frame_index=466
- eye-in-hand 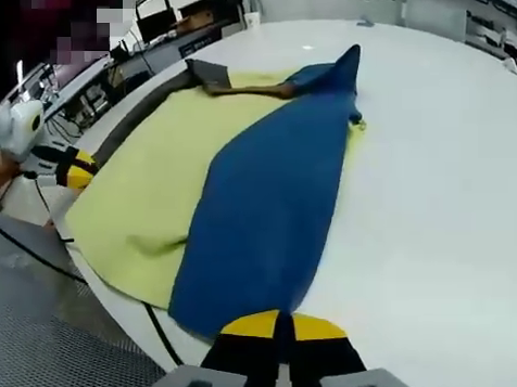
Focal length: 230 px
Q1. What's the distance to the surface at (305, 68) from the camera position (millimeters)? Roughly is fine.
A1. 285

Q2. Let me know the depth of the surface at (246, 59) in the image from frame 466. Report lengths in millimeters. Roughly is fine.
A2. 465

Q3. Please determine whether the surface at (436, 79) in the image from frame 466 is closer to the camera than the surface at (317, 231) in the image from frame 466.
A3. No.

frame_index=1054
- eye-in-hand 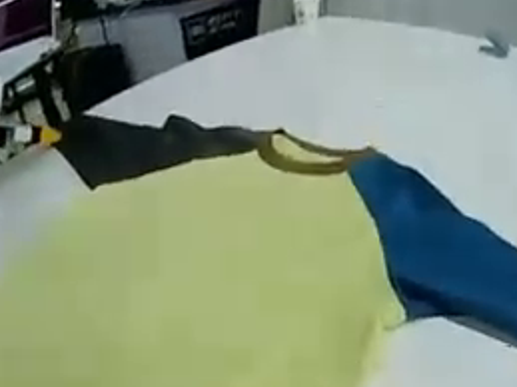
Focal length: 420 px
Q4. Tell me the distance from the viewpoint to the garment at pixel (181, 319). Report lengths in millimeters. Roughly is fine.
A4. 294

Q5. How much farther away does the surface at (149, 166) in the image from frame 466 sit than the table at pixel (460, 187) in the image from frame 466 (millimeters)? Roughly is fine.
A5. 110

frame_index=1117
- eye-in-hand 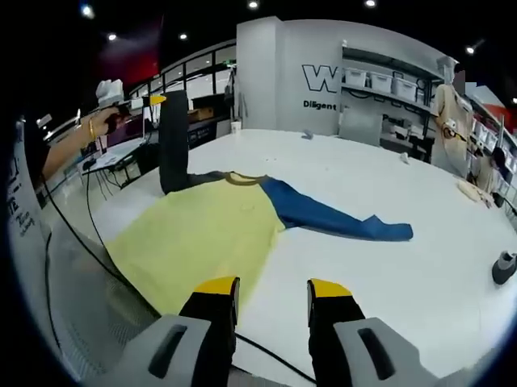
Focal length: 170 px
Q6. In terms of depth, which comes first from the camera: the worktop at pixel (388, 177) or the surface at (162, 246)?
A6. surface at (162, 246)

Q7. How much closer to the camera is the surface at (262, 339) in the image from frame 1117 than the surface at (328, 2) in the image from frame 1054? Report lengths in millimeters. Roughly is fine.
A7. 2491

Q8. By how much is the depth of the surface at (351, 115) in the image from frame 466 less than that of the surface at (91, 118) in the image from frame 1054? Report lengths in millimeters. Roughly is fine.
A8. 483

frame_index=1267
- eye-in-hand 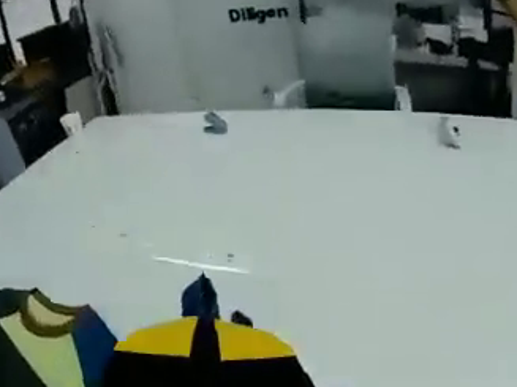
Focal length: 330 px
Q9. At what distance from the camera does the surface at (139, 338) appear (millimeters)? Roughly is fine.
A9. 91

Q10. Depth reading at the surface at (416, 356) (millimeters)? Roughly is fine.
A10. 147

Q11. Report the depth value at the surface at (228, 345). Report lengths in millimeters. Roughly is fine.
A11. 92

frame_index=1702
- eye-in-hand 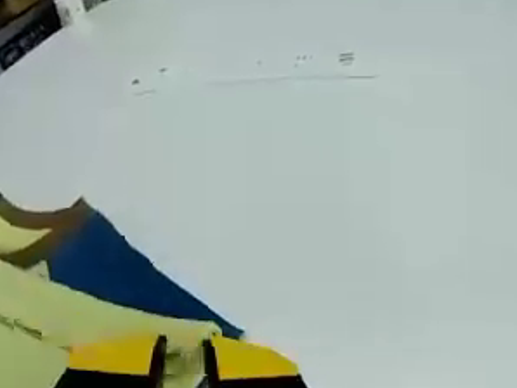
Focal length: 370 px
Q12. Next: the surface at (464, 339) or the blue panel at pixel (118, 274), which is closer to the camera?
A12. surface at (464, 339)

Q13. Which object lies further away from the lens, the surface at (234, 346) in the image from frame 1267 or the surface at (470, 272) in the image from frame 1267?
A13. surface at (470, 272) in the image from frame 1267

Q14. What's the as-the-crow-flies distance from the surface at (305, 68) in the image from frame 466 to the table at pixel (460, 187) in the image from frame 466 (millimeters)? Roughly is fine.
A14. 247

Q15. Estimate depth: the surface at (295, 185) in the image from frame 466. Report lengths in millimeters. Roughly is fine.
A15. 160

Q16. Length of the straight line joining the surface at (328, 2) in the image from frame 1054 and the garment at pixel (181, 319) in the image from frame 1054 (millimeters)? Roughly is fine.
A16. 2793

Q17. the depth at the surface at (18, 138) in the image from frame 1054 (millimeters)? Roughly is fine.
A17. 573

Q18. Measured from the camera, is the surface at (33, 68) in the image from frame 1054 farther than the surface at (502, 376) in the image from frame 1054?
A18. Yes.

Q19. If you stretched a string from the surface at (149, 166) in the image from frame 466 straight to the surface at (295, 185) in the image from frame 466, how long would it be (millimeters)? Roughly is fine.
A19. 184

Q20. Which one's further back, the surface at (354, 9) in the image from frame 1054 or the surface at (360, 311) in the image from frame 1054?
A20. surface at (354, 9) in the image from frame 1054

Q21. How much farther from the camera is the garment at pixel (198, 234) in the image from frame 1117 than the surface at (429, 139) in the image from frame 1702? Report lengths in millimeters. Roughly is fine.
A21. 93

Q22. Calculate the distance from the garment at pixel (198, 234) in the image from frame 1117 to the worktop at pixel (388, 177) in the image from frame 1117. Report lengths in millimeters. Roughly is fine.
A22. 679

